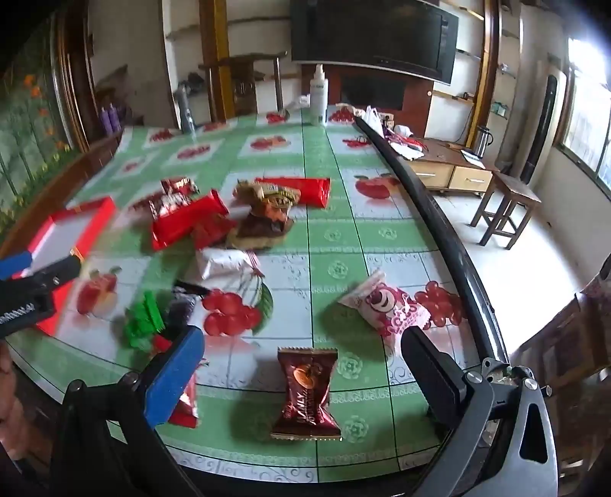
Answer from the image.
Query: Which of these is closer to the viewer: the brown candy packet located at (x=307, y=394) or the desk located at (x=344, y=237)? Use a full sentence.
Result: Weighing the brown candy packet located at (x=307, y=394) against the desk located at (x=344, y=237) for camera distance, the nearer is the brown candy packet.
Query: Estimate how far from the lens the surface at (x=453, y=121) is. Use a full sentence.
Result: In this image, the depth of the surface at (x=453, y=121) is roughly 151.9 cm.
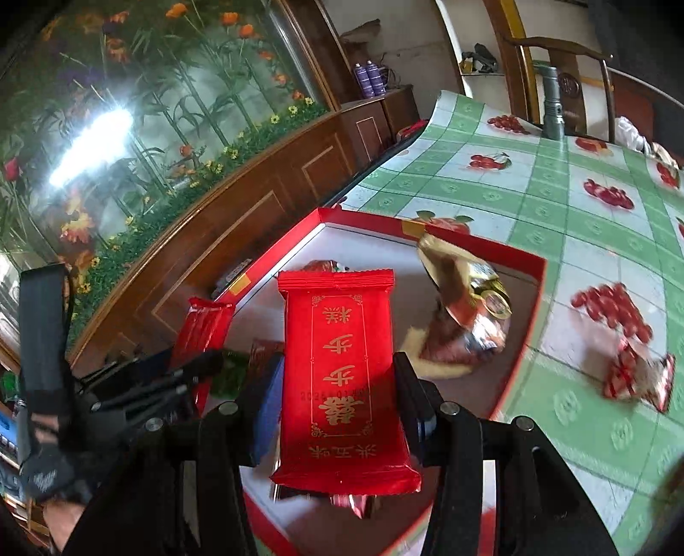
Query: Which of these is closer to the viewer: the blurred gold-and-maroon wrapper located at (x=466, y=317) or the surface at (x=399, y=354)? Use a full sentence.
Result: Weighing the blurred gold-and-maroon wrapper located at (x=466, y=317) against the surface at (x=399, y=354) for camera distance, the nearer is the surface at (x=399, y=354).
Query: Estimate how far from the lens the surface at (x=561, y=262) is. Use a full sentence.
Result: In this image, the depth of the surface at (x=561, y=262) is roughly 17.2 cm.
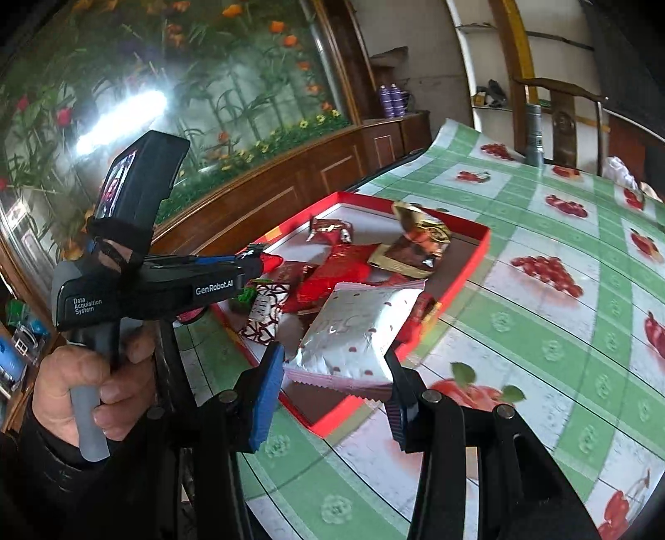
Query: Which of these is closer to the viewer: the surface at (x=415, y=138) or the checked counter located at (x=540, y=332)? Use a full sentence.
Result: Weighing the surface at (x=415, y=138) against the checked counter located at (x=540, y=332) for camera distance, the nearer is the checked counter located at (x=540, y=332).
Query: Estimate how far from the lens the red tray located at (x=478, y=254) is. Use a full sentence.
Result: In this image, the depth of the red tray located at (x=478, y=254) is roughly 22.4 cm.
